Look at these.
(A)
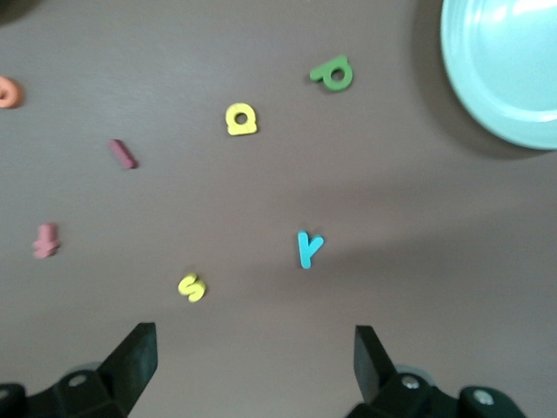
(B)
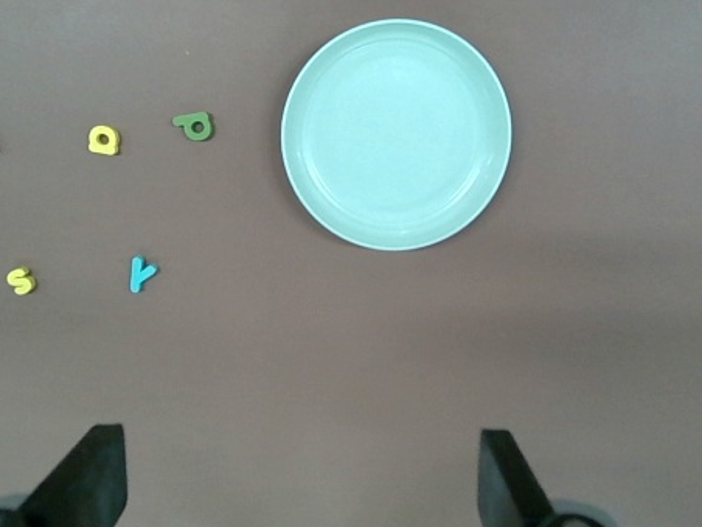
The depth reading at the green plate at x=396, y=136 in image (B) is 21.0 in.
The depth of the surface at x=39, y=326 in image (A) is 13.4 in.
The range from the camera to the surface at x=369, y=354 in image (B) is 23.5 in.
